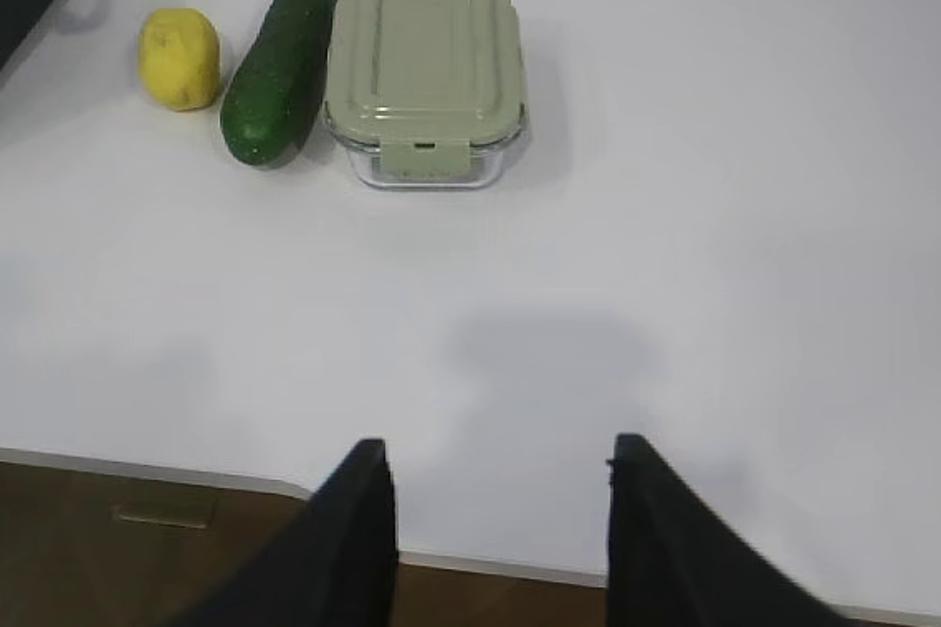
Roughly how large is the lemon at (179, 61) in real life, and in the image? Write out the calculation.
Physical span: about 5.8 cm
Opposite edges: (179, 9), (179, 110)
Span in pixels = 110 - 9 = 101 px
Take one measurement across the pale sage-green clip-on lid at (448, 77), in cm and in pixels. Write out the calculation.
Physical span: about 10.1 cm
Opposite edges: (328, 77), (523, 77)
Span in pixels = 523 - 328 = 195 px
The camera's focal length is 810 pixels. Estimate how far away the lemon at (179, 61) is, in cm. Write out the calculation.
Distance = focal length * physical span / span in pixels = 810 * 5.8 / 101 = 46.5 cm
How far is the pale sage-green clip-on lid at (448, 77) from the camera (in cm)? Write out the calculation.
Distance = focal length * physical span / span in pixels = 810 * 10.1 / 195 = 42.0 cm
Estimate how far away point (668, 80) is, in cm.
51.5
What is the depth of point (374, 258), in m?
0.422
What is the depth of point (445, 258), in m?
0.424
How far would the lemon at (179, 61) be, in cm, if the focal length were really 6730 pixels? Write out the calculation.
Distance = focal length * physical span / span in pixels = 6730 * 5.8 / 101 = 386.5 cm
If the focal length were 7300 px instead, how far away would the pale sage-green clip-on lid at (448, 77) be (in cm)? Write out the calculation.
Distance = focal length * physical span / span in pixels = 7300 * 10.1 / 195 = 378.1 cm
